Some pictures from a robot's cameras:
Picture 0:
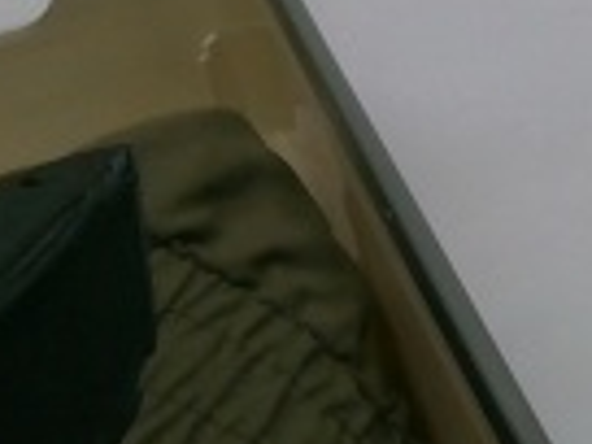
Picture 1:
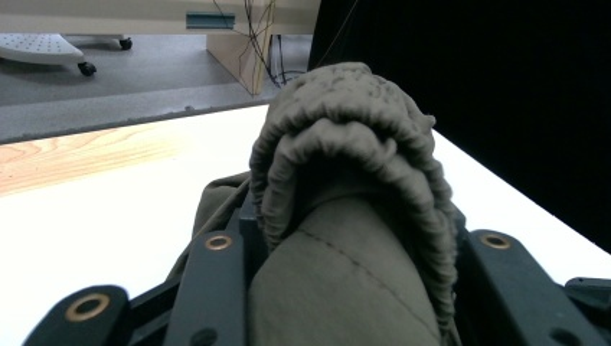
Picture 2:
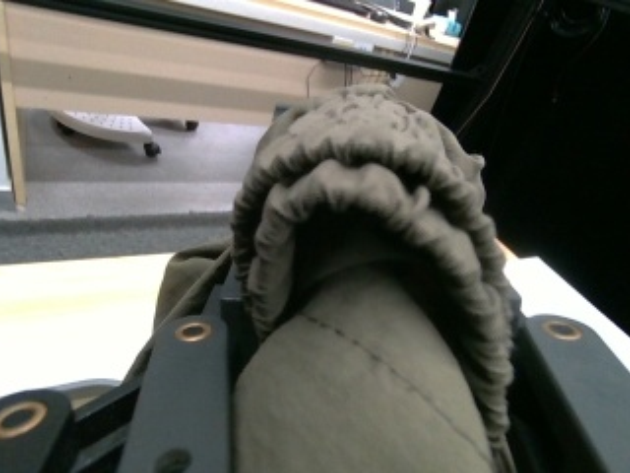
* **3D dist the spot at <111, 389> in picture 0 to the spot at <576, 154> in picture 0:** 22.8 cm.
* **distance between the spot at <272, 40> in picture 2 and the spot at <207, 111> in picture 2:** 45.8 cm.
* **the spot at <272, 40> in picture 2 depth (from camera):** 106.6 cm.
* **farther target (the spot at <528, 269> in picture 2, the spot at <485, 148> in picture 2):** The spot at <485, 148> in picture 2.
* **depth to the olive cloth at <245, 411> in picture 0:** 15.2 cm.
